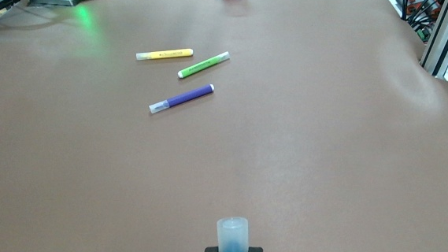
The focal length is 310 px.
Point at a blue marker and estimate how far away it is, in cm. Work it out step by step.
Pixel: (207, 89)
Endpoints: (150, 109), (214, 87)
Size in pixels = sqrt((214 - 150)^2 + (109 - 87)^2) = 68 px
Actual size ≈ 12.9 cm
Depth = focal length * actual size / size in pixels = 310 * 12.9 / 68 = 58.8 cm
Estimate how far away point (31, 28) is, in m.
0.85
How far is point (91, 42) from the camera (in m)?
0.78
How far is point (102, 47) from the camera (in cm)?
75.9
